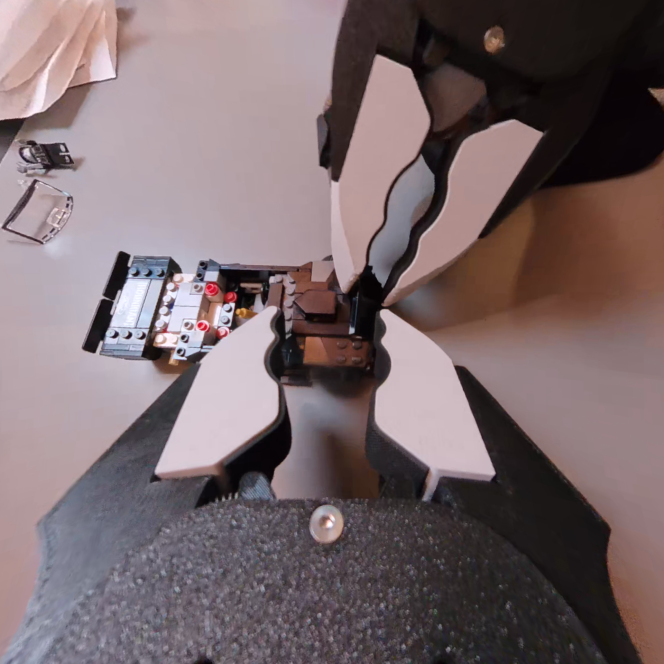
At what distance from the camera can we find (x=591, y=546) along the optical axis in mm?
50

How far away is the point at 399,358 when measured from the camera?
0.094 m

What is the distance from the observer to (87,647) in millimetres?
36

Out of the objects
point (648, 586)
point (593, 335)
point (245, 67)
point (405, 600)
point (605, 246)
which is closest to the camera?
point (405, 600)

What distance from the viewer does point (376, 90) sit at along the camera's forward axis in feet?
0.323

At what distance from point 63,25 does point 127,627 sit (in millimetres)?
462

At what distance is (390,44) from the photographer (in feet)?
0.302

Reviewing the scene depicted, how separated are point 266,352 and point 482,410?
0.068m

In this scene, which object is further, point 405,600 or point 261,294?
point 261,294

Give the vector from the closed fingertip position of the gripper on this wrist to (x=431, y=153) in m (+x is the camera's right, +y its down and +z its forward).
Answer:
(0.071, -0.115, 0.051)

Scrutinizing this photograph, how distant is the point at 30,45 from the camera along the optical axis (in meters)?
0.250

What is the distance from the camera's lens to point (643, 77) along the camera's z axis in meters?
0.183

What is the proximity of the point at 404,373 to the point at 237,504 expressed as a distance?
0.058 metres

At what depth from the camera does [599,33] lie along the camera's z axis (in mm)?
86

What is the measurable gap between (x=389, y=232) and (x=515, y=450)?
173 millimetres

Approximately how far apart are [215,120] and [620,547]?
407 mm

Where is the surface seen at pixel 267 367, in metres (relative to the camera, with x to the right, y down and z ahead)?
(-0.021, 0.011, 0.090)

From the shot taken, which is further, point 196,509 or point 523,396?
point 523,396

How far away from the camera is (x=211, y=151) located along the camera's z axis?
0.797 ft

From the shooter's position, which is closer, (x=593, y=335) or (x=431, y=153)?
(x=593, y=335)

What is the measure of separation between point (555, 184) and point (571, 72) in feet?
0.507

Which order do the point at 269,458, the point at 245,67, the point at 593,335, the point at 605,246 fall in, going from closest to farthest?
1. the point at 269,458
2. the point at 593,335
3. the point at 605,246
4. the point at 245,67

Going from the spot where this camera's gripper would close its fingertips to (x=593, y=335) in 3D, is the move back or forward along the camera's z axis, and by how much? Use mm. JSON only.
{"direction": "forward", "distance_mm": 30}

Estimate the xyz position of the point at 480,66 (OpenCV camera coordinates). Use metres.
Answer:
(0.052, -0.094, 0.098)

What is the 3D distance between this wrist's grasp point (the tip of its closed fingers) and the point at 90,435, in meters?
0.159

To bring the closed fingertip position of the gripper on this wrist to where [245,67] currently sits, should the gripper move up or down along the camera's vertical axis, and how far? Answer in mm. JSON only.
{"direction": "up", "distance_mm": 258}

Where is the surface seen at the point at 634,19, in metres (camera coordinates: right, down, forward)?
(0.092, -0.095, 0.085)
